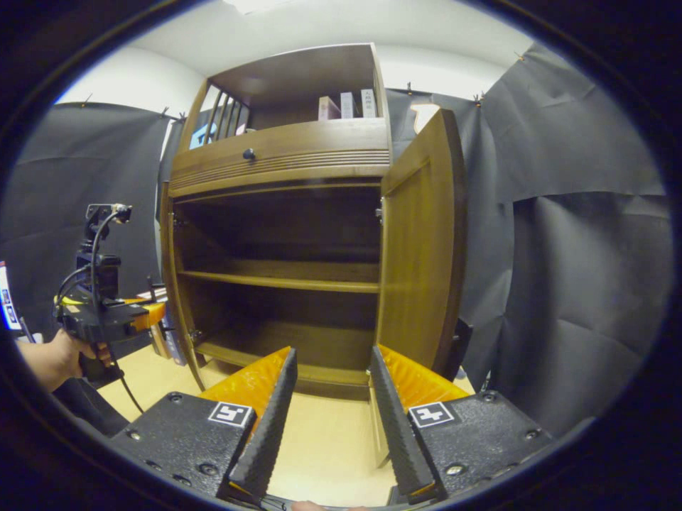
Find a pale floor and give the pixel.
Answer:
(332, 440)

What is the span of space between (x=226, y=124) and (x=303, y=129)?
0.522m

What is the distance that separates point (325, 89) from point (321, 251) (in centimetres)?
73.8

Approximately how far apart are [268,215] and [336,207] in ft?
0.764

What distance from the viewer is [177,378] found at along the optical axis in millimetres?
495

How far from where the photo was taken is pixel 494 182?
0.886 metres

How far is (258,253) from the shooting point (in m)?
0.748

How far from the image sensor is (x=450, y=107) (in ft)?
2.941

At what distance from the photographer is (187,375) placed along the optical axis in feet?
1.723

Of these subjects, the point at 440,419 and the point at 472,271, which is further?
the point at 472,271

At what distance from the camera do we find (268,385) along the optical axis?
0.297ft

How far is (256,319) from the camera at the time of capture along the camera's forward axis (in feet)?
2.590

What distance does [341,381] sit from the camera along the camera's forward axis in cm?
47.8

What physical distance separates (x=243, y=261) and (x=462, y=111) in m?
1.379

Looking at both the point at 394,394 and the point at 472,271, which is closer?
the point at 394,394

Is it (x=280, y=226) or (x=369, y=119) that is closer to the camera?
(x=369, y=119)

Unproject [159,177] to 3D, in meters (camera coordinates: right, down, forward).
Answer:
(-1.068, -0.542, 0.954)

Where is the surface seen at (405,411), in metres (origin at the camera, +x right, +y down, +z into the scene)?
(0.027, 0.072, 0.069)
